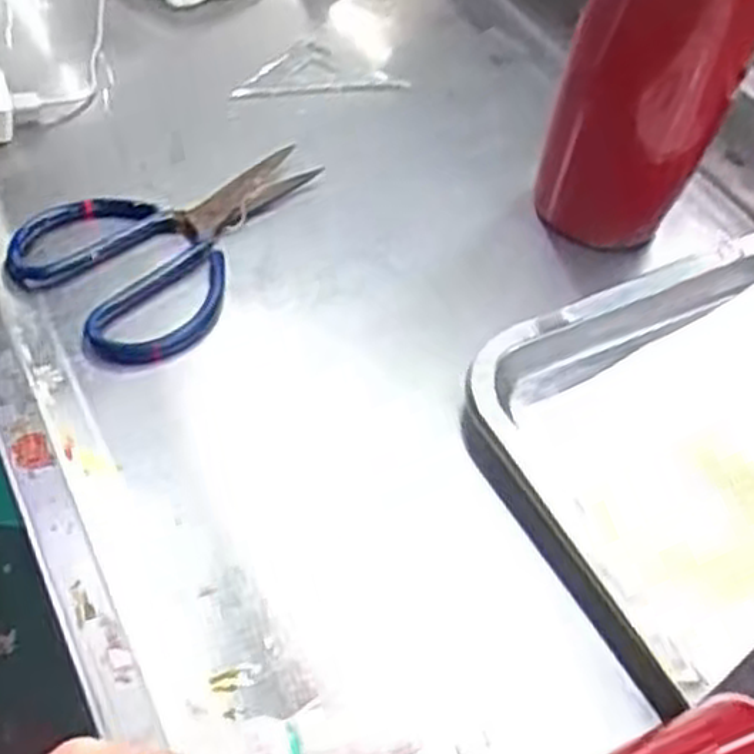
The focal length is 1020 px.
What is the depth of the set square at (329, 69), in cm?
66.4
